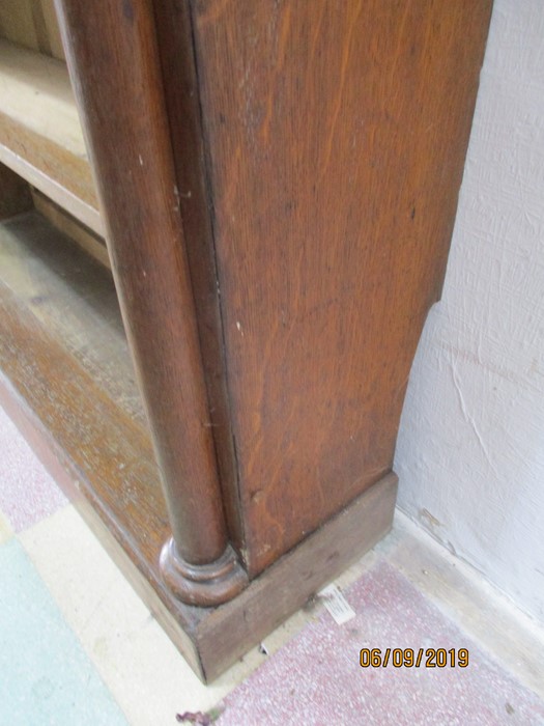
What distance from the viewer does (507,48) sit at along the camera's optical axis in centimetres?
47

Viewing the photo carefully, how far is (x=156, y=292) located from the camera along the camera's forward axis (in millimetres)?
418

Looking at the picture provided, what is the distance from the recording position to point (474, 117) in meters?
0.52

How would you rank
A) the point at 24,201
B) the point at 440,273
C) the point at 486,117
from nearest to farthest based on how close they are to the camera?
the point at 486,117 < the point at 440,273 < the point at 24,201

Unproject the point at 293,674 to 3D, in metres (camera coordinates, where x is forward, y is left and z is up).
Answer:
(0.72, -0.03, -0.40)

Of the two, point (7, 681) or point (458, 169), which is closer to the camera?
point (458, 169)

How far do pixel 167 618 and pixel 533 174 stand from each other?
24.9 inches

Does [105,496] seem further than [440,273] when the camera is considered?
Yes

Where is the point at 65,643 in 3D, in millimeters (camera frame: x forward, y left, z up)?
(763, 276, -376)

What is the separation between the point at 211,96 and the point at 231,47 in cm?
3

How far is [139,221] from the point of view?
384 millimetres

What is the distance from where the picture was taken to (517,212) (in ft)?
1.73

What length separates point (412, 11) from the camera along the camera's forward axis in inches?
15.7

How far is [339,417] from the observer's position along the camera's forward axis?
0.62 m

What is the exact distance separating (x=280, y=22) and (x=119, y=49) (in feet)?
0.32

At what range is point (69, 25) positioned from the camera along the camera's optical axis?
1.04ft

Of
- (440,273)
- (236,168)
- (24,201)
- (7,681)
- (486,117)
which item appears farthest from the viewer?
(24,201)

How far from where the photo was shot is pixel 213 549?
0.62 m

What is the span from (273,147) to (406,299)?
26cm

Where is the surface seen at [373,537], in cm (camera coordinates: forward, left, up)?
(84, -15, -26)

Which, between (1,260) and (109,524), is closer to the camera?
(109,524)

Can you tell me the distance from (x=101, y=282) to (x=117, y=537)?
0.57m

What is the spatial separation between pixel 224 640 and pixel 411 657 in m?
0.25
